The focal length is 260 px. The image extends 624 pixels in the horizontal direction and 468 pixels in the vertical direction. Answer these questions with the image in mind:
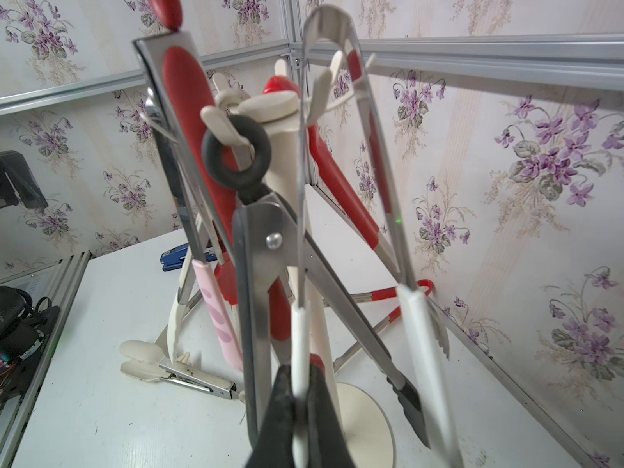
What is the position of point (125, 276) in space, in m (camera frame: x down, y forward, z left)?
(0.102, 0.656, 0.484)

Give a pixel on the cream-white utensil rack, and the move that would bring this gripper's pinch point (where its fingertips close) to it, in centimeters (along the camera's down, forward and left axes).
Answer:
(368,420), offset (19.3, 27.8, -8.2)

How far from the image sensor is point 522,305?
1.295ft

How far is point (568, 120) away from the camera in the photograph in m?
0.29

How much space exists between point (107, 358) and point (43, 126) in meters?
0.54

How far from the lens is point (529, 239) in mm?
360

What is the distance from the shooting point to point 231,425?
1.265ft

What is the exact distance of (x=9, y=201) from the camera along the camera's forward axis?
1.033 ft

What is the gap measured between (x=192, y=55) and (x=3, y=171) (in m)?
0.39

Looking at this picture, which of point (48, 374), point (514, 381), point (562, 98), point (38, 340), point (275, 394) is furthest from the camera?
point (38, 340)

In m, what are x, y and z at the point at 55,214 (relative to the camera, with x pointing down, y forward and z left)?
(-0.050, 0.692, 0.716)

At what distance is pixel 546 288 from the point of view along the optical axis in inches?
14.19

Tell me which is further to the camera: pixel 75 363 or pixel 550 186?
pixel 75 363

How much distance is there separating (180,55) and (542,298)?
1.540ft

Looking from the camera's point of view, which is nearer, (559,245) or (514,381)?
(559,245)

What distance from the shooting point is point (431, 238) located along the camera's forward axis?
51.6cm

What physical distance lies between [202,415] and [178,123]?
449mm

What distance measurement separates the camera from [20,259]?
0.71 meters
